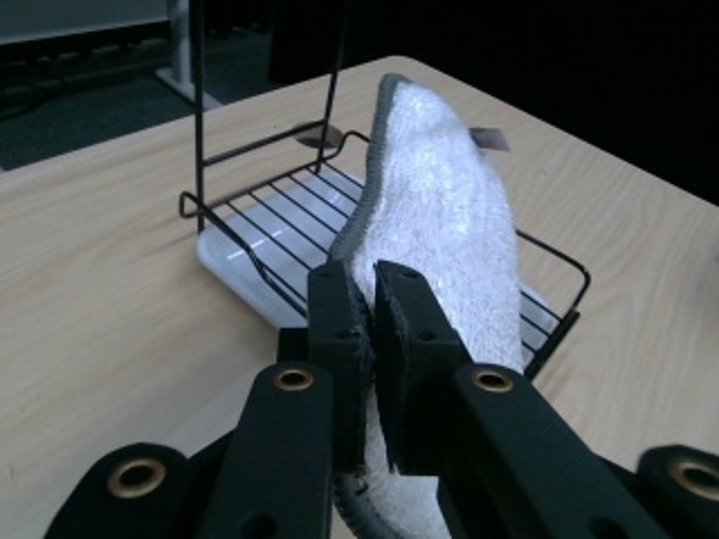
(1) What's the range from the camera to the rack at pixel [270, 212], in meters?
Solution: 0.314 m
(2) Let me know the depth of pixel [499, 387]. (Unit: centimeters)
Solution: 7.3 cm
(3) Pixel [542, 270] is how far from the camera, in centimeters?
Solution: 36.8 cm
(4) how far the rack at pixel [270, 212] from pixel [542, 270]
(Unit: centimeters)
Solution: 20.2 cm
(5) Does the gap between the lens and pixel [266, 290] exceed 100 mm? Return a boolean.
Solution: true
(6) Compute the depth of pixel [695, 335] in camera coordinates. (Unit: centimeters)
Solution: 35.6 cm
